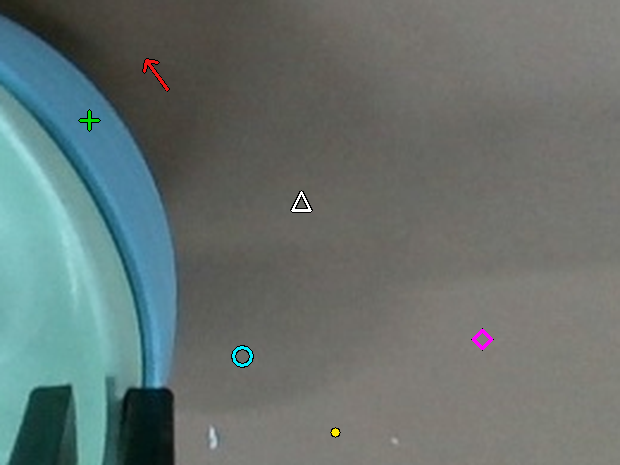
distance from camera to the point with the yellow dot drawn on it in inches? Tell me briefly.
About 9.9 in from the camera.
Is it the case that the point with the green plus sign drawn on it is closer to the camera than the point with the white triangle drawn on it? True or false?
true
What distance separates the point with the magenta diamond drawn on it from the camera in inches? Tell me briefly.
Depth: 9.1 in.
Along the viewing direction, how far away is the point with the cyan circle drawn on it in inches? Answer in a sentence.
I'd estimate 9.5 in.
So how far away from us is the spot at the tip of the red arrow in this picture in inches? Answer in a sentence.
It's roughly 8.1 in from the lens.
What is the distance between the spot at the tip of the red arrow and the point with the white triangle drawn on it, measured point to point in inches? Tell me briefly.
Somewhere around 1.9 in.
